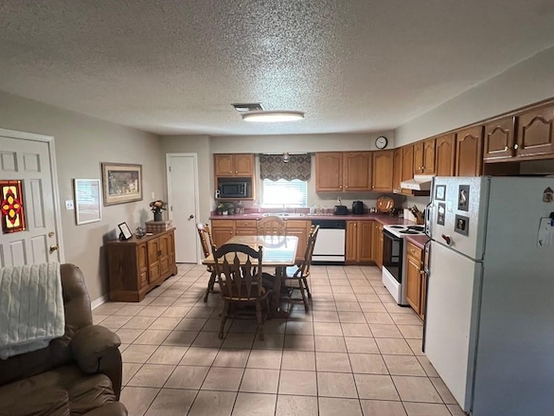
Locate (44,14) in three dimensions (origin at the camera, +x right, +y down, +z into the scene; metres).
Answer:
(-1.06, -0.88, 1.44)

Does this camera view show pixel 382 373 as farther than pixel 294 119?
No

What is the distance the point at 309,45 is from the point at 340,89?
1.00 metres

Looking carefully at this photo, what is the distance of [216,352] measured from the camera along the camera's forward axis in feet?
9.35

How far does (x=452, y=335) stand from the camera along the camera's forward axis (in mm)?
2216

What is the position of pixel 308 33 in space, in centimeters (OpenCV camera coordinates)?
(16, -91, 165)

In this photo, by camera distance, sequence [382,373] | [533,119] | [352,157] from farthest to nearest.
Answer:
[352,157] → [382,373] → [533,119]

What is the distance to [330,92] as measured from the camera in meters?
2.80

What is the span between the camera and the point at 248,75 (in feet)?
7.53

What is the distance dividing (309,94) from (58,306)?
251cm

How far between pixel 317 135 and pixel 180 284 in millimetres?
3454

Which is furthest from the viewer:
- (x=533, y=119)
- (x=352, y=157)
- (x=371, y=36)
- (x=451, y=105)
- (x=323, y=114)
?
(x=352, y=157)

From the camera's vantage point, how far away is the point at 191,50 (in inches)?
72.9

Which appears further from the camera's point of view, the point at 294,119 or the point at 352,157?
the point at 352,157

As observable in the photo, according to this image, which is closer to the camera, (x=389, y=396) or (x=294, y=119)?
(x=389, y=396)

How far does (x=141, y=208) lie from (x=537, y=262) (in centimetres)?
493

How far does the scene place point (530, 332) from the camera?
1.94 m

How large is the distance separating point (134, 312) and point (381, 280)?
137 inches

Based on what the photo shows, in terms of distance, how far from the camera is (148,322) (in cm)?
349

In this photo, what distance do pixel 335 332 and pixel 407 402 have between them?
41.8 inches

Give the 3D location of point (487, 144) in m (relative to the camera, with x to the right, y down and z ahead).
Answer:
(1.73, -0.52, 2.58)

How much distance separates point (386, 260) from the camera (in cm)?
434

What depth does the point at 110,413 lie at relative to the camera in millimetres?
1600
